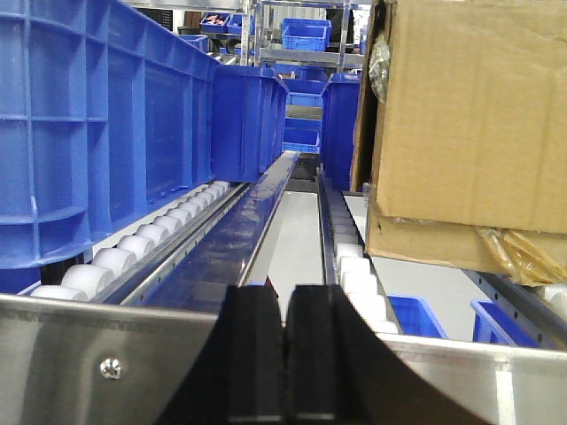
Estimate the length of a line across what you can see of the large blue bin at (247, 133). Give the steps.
Physical size: about 16.8 cm
Edge pixels: (245, 180), (251, 67)
Size in pixels = sqrt((251 - 245)^2 + (180 - 67)^2) = 113 px
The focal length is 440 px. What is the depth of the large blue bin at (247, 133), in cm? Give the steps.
Distance from the camera = focal length * physical size / size in pixels = 440 * 16.8 / 113 = 65.4 cm
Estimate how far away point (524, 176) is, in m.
0.311
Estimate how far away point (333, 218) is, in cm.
46.3
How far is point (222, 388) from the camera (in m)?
0.074
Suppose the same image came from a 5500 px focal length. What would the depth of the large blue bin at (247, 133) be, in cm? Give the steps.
Distance from the camera = focal length * physical size / size in pixels = 5500 * 16.8 / 113 = 817.7 cm
